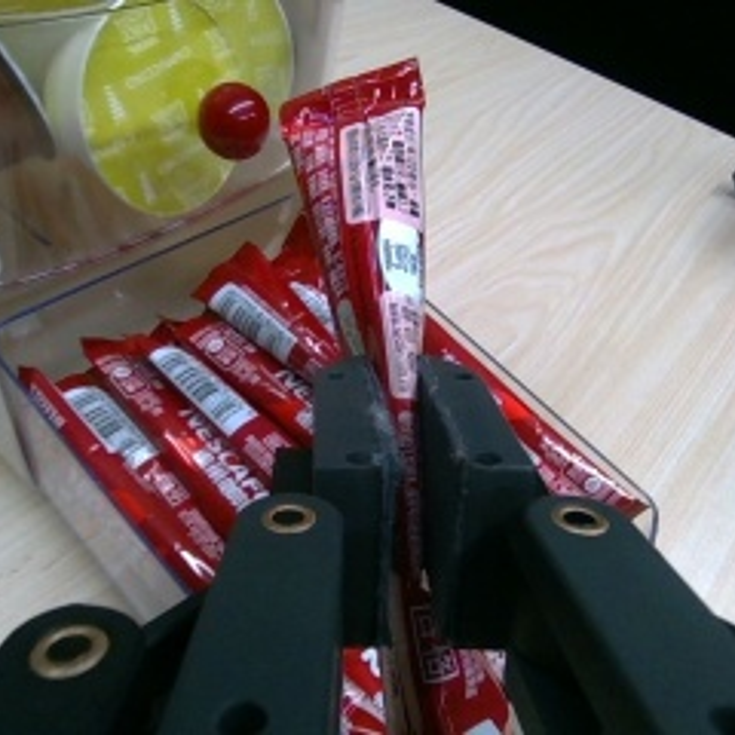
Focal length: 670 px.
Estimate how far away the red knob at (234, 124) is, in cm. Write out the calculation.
Real span ~ 1.7 cm
Edge pixels: (234, 84), (234, 160)
Span in the image = 160 - 84 = 76 px
Depth = focal length * real span / span in the image = 670 * 1.7 / 76 = 15.0 cm
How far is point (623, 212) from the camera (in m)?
0.423
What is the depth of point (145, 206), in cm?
17.1
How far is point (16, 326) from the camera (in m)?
0.175
